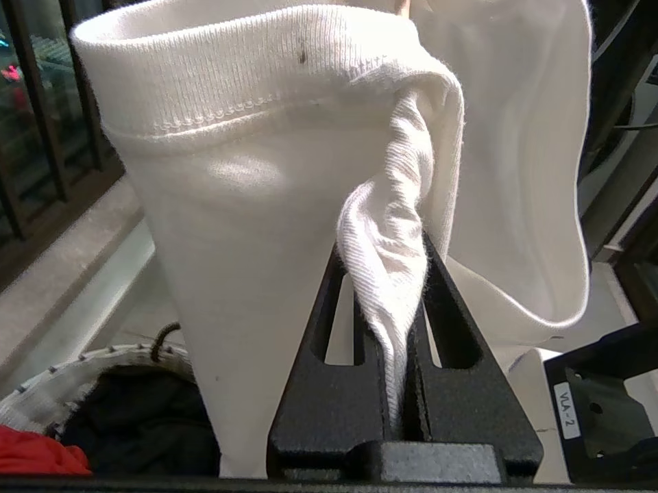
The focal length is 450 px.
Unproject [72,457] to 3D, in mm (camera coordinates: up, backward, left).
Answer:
(-271, -570, 327)

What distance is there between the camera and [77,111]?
1.023 meters

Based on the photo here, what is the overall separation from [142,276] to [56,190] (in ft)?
1.123

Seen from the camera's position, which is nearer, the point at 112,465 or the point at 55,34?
the point at 112,465

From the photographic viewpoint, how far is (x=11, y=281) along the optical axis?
2.739 ft

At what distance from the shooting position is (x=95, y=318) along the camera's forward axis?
103.7cm

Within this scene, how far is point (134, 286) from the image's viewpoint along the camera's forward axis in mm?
1195

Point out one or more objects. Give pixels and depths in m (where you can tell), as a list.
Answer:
- collar band [245, 76]
- ribbed collar [393, 273]
- woven laundry basket [72, 376]: 0.668 m
- dark loop handle [166, 339]

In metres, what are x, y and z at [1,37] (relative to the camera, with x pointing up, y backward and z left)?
(0.352, -0.765, 0.550)

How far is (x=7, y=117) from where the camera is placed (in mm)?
830

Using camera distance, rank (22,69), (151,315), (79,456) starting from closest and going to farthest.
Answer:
(79,456)
(22,69)
(151,315)

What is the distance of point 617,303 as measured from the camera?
5.528ft

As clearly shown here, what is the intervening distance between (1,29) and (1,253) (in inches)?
15.13

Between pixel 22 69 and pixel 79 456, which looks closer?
pixel 79 456

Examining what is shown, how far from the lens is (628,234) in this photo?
1768 mm

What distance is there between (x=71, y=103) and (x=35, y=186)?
0.199 m

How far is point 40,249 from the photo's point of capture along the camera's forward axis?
89.3 cm

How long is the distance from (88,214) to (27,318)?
29.9cm
